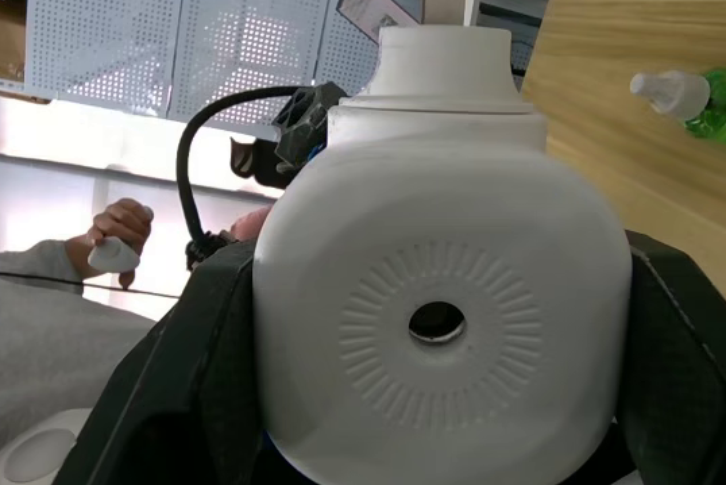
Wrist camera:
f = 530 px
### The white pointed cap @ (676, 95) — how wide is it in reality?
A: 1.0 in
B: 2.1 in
A

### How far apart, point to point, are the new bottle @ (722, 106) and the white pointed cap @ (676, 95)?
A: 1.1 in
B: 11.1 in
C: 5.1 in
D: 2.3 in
A

